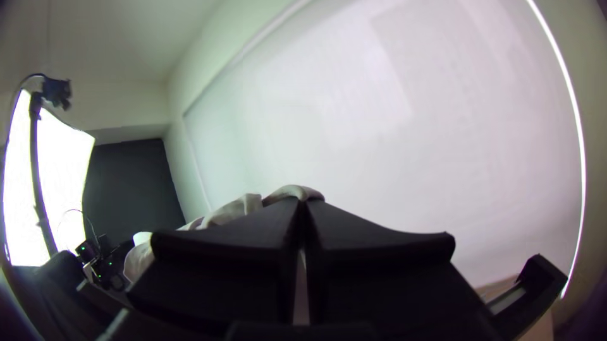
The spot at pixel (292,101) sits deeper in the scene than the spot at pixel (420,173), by 20 cm.
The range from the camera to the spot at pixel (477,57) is 42 cm.
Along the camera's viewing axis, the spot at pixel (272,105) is 84 cm out.
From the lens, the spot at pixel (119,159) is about 133 cm away.
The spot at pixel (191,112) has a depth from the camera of 123 cm.
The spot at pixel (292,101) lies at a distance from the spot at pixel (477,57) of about 64 cm.
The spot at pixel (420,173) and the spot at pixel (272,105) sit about 59 cm from each other.
